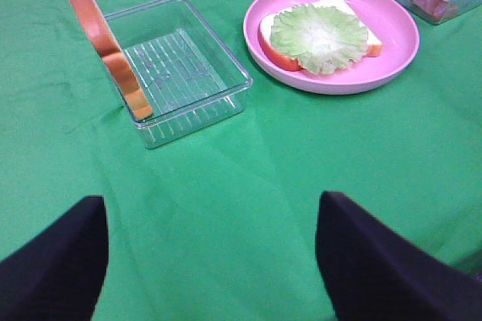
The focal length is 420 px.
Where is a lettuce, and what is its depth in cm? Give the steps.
Position in the image: (327, 38)
Edge pixels: (271, 34), (366, 45)
Size in pixels = √((366 − 271)² + (45 − 34)²) = 96 px
True size ≈ 11.3 cm
Distance from the camera = focal length × true size / size in pixels = 420 × 11.3 / 96 = 49.4 cm
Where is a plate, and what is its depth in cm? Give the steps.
Position in the image: (385, 17)
Edge pixels: (245, 35), (419, 35)
Size in pixels = 419 − 245 = 174 px
True size ≈ 20.6 cm
Distance from the camera = focal length × true size / size in pixels = 420 × 20.6 / 174 = 49.7 cm
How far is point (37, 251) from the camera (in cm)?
8.6
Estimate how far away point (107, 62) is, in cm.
39.9
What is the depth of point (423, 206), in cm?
39.0
